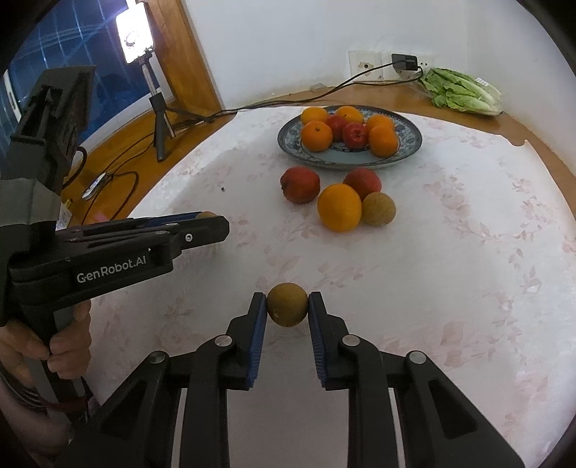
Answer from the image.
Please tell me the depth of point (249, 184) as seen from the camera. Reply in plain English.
The camera's distance to point (249, 184) comes out to 230 mm.
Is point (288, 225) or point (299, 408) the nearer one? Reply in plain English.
Weighing point (288, 225) against point (299, 408) for camera distance, the nearer is point (299, 408).
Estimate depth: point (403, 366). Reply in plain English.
Along the camera's viewing axis, point (403, 366) is 63 mm out.
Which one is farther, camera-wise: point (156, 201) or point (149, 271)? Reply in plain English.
Between point (156, 201) and point (149, 271), the more distant from the lens is point (156, 201).
